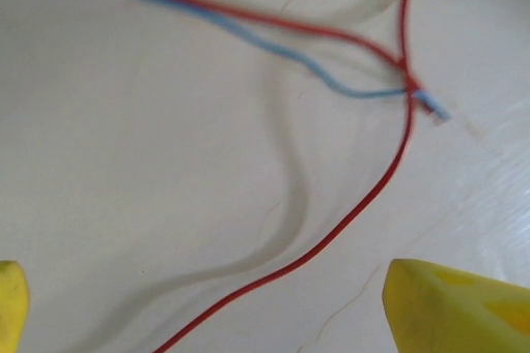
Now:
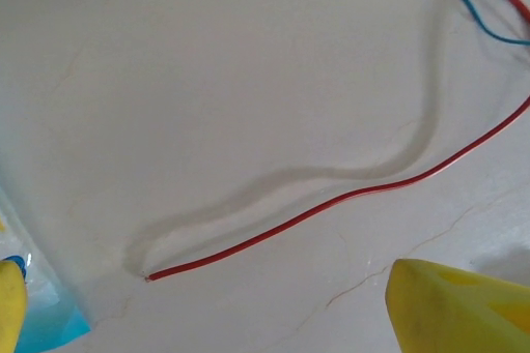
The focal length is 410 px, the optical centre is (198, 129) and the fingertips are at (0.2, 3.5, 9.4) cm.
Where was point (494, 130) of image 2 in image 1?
[380, 184]
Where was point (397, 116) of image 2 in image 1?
[260, 201]
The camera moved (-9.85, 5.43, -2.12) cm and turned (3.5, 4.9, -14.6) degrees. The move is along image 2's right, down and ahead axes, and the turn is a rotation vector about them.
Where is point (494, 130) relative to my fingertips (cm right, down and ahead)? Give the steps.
Same point in image 1: (380, 184)
Lens distortion: small
With the camera's turn undone = (380, 184) rotated by (-3.5, -4.9, 14.6) degrees = (320, 246)
Shift in x = 320 - 494 = -174 px
Pixels from centre = 320 - 198 = 122 px
Depth = (focal length * move right - pixels from centre * move ahead) / shift = (410 * (-9.85) - 122 * (-2.12)) / (-174) = (-4038.5 - (-258.64)) / (-174) = -3779.86 / (-174) = 21.7 cm
Right of the camera ~ 15.9 cm
Down from the camera ~ 0.0 cm
Offset = (right, down, depth) - fingertips = (15.9, 0.0, 21.7) - (0.2, 3.5, 9.4) = (15.7, -3.5, 12.3) cm
Would the fingertips close on that exact spot? no
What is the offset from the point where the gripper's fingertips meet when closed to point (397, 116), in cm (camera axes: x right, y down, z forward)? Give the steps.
Same point in image 1: (260, 201)
Lens distortion: small
With the camera's turn undone = (260, 201) rotated by (-3.5, -4.9, 14.6) degrees = (202, 235)
Shift in x = 202 - 397 = -195 px
Pixels from centre = 202 - 198 = 4 px
Depth = (focal length * move right - pixels from centre * move ahead) / shift = (410 * (-9.85) - 4 * (-2.12)) / (-195) = (-4038.5 - (-8.48)) / (-195) = -4030.02 / (-195) = 20.7 cm
Right of the camera = (x - centre x) * depth / focal length = (397 - 198) * 20.7 / 410 = 10.0 cm
Down from the camera = (y - centre y) * depth / focal length = (116 - 129) * 20.7 / 410 = -0.7 cm
Offset = (right, down, depth) - fingertips = (10.0, -0.7, 20.7) - (0.2, 3.5, 9.4) = (9.8, -4.2, 11.3) cm
Would the fingertips close on that exact spot? no
